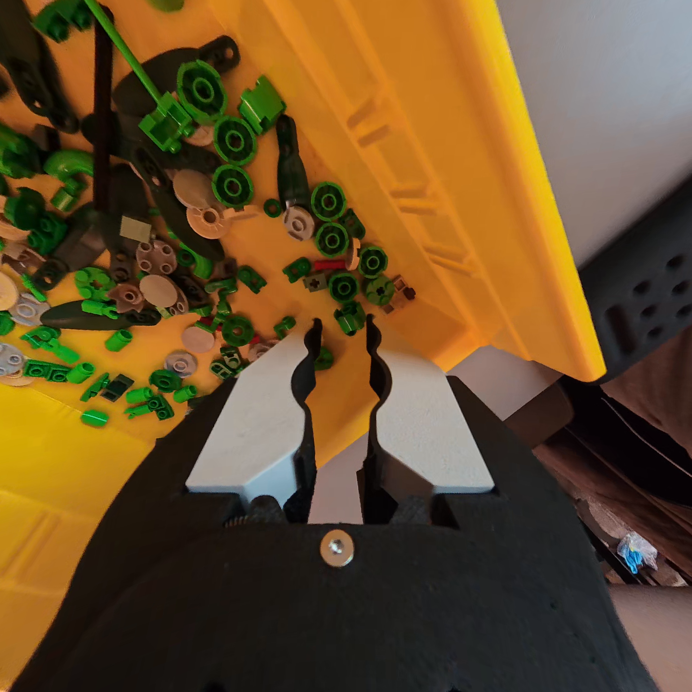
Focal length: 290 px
the point at (367, 248) depth - 0.14 m.
the point at (616, 241) depth value - 0.18 m.
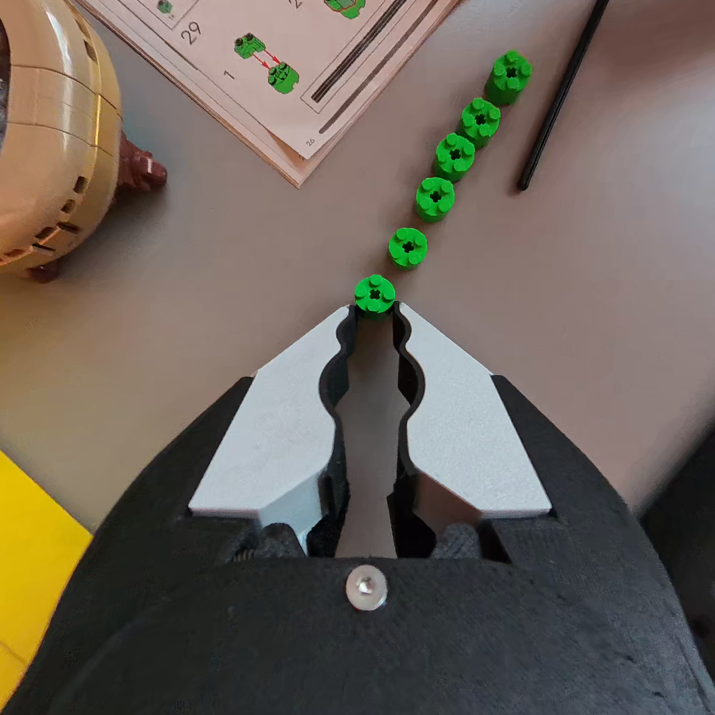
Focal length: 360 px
the point at (507, 121) depth - 0.15 m.
the point at (193, 40) depth value - 0.15 m.
